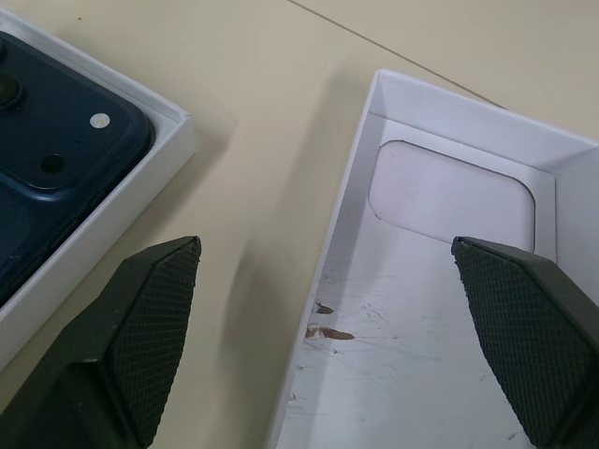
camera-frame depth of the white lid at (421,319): 12.7 cm
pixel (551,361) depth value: 6.4 cm
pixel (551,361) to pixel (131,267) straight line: 8.0 cm
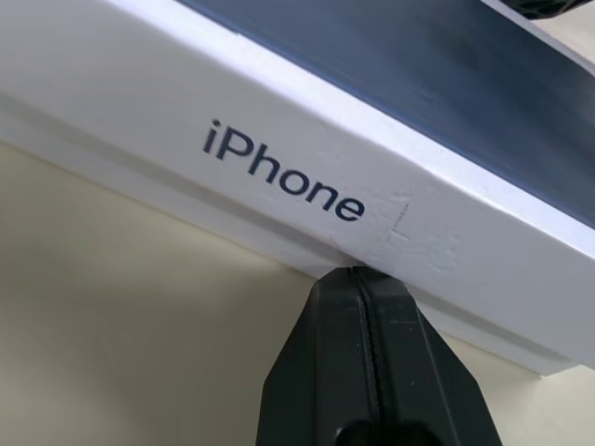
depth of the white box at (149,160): 7.8 cm
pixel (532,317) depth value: 8.9 cm
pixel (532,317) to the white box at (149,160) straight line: 7.8 cm
